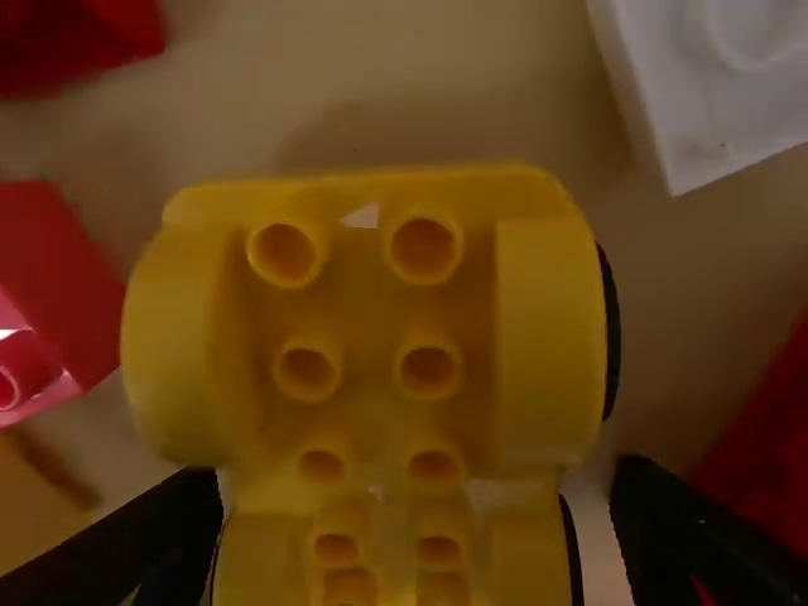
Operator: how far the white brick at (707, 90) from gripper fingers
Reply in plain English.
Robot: The Euclidean distance from the gripper fingertips to the white brick at (707, 90) is 7.9 cm.
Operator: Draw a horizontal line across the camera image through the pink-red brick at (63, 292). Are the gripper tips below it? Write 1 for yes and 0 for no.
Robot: 1.
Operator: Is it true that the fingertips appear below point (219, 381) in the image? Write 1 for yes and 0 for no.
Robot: 1.
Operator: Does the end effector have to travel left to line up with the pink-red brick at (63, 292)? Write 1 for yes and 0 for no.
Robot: 1
